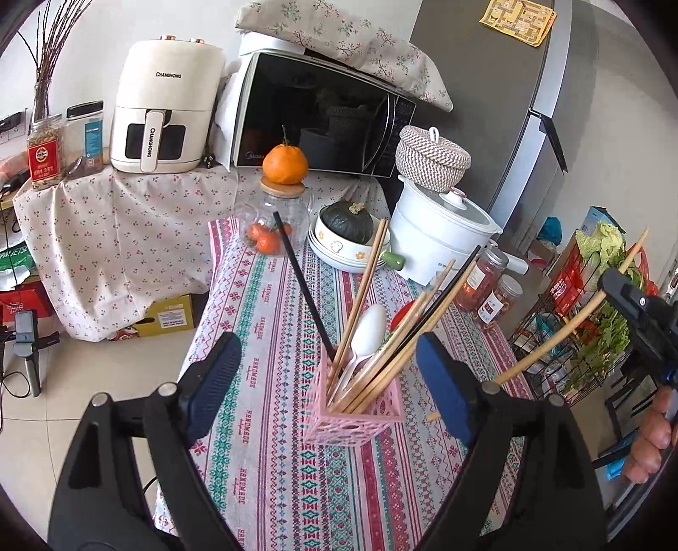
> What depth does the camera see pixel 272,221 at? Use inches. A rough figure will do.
18
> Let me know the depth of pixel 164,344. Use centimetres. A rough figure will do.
56
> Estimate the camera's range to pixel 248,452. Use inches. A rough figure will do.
8
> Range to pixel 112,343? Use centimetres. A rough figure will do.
49
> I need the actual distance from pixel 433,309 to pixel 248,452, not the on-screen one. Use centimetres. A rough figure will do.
23
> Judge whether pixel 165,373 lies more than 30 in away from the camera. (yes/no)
No
